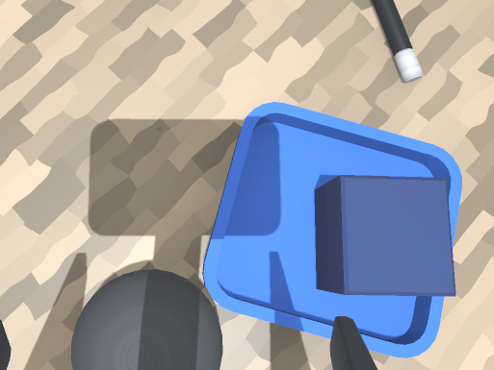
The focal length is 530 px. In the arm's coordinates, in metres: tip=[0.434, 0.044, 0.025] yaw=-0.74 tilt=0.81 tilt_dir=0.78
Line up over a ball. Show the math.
Ball: at (147, 326)
Spot straight below the gripper: (177, 305)
Error right in the picture: about -0.010 m
Error up in the picture: about -0.007 m
Picture right, in the arm's axes = (cos(yaw), sin(yaw)) = (cos(-0.74), sin(-0.74)) = (0.738, -0.674)
Picture up, in the arm's axes = (-sin(yaw), cos(yaw)) = (0.674, 0.738)
Move = error right * picture right + error up * picture up = -0.010 * (0.738, -0.674) + (-0.007) * (0.674, 0.738) = (-0.012, 0.002) m
New position = tip + move = (0.434, 0.044) + (-0.012, 0.002) = (0.422, 0.046) m
Distance to move = sqrt((-0.012)^2 + 0.002^2) = 0.012 m
Lined up to begin with (within 0.02 m)? 0.012 < 0.02, so yes
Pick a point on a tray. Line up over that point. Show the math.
Tray: at (285, 225)
Spot straight below the gripper: (177, 305)
Error right in the picture: about 0.047 m
Error up in the picture: about 0.031 m
Picture right, in the arm's axes = (cos(yaw), sin(yaw)) = (cos(-0.74), sin(-0.74)) = (0.738, -0.674)
Picture up, in the arm's axes = (-sin(yaw), cos(yaw)) = (0.674, 0.738)
Move = error right * picture right + error up * picture up = 0.047 * (0.738, -0.674) + 0.031 * (0.674, 0.738) = (0.056, -0.009) m
New position = tip + move = (0.434, 0.044) + (0.056, -0.009) = (0.490, 0.035) m
Distance to move = sqrt(0.056^2 + (-0.009)^2) = 0.057 m
Lined up to begin with (within 0.02 m)? 0.057 >= 0.02, so no
